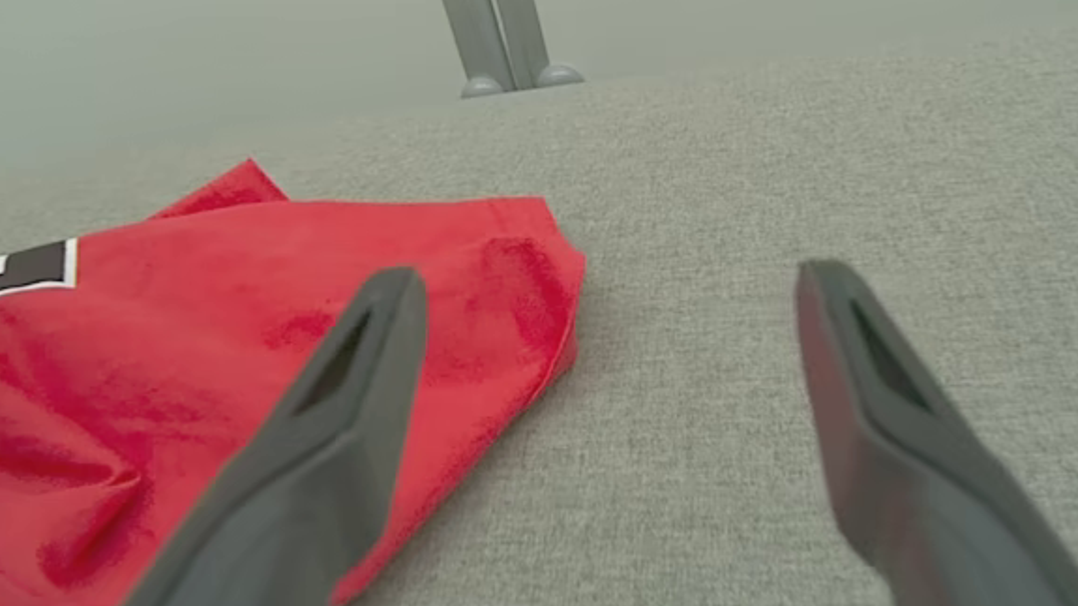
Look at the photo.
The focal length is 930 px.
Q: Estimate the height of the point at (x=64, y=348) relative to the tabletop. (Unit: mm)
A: It's 45 mm up.
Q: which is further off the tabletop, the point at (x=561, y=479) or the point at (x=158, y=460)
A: The point at (x=158, y=460) is higher.
